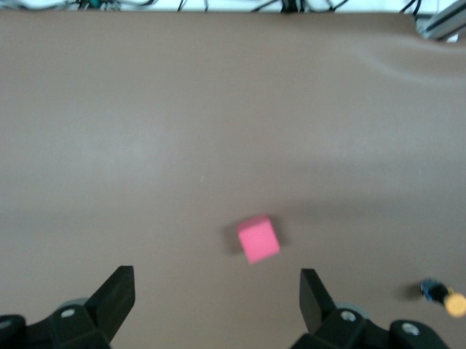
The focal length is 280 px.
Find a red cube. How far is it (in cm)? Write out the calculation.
Pixel: (258, 238)
Edges: (251, 222), (266, 257)
Span in the image = sqrt((266 - 251)^2 + (257 - 222)^2) = 38 px
True span ≈ 6.7 cm
Distance = focal length * true span / span in the image = 280 * 6.7 / 38 = 49.4 cm
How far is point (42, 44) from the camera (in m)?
0.523
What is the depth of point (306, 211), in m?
0.560
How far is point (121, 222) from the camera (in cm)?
55.0
